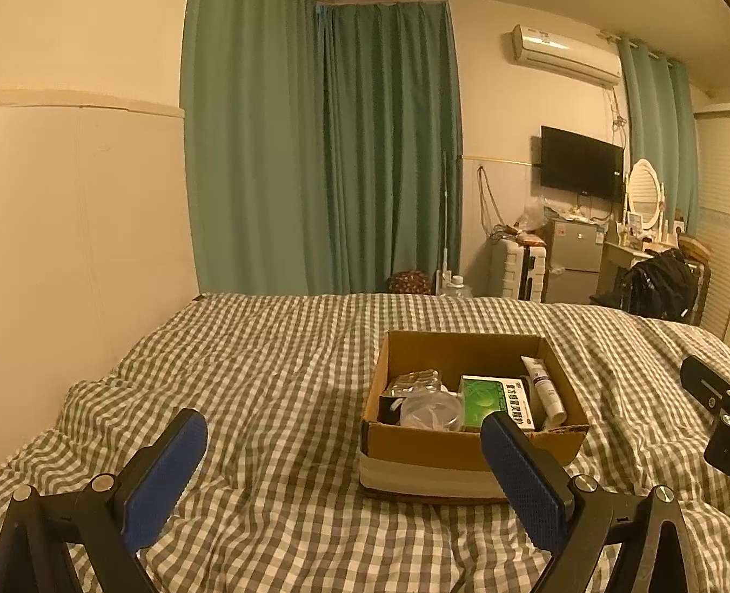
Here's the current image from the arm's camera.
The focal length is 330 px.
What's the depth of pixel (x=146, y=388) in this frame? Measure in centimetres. 43.8
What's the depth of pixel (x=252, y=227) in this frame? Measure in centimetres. 117.0
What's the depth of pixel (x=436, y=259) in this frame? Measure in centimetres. 239.9
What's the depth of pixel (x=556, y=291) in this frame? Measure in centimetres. 185.0
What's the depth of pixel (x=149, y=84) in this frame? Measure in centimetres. 51.7
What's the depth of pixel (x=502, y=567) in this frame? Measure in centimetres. 19.5
